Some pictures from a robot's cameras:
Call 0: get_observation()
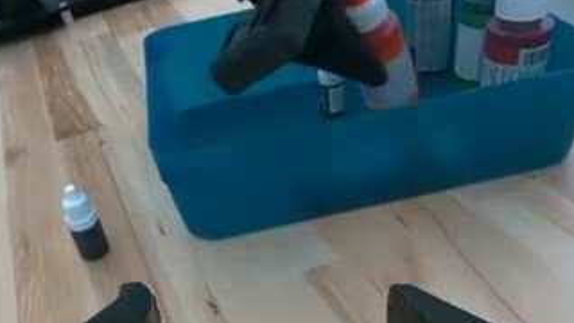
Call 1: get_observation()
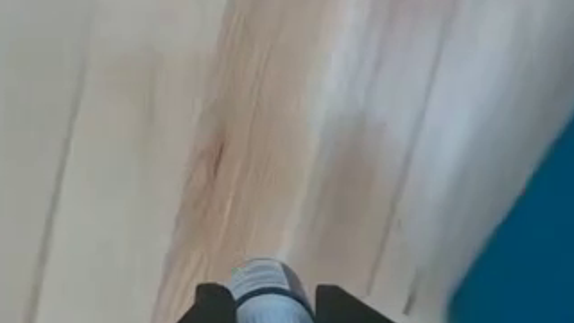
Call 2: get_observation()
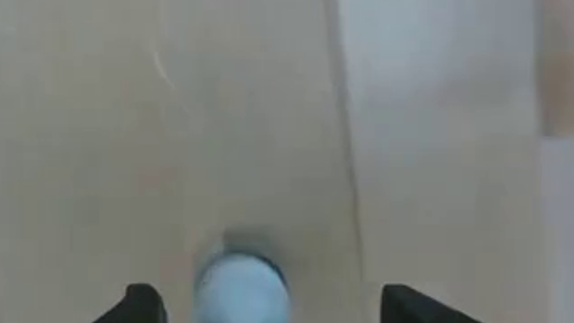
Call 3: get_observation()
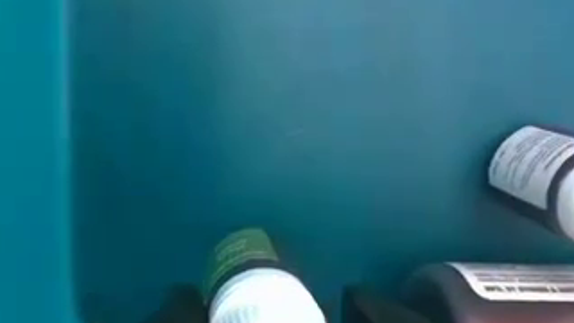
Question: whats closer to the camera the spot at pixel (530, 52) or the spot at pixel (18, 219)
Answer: the spot at pixel (18, 219)

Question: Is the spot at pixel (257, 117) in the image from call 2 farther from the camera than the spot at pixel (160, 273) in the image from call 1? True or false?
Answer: false

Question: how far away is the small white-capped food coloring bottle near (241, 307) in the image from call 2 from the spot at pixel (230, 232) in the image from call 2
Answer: 0.034 metres

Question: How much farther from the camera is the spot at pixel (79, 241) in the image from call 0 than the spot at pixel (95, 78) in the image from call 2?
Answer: 0.198 metres

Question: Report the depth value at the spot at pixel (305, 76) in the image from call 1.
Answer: 0.211 metres

